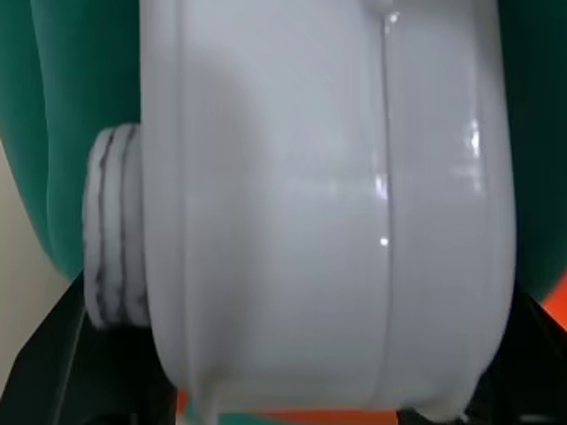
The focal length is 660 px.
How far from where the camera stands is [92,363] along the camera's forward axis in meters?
0.06

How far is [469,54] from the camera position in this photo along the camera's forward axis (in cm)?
6.1

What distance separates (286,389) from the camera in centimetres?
6.2

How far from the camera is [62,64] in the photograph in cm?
6.9

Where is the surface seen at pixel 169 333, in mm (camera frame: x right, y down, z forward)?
(-11, 11, 61)

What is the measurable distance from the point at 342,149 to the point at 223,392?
2.5 cm

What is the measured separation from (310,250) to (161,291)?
0.01 meters

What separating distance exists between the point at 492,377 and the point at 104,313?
3.9 cm

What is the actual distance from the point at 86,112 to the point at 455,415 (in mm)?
50

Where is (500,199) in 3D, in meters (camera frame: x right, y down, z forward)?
(0.020, -0.001, 0.061)

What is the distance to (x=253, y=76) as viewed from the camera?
0.06 m

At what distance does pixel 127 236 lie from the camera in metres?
0.07

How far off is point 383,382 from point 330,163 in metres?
0.02

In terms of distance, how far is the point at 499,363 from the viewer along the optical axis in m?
0.07

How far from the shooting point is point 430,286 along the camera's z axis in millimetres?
60

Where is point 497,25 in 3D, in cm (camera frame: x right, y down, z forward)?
(2.0, -1.8, 6.4)

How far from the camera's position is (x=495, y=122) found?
6.2cm
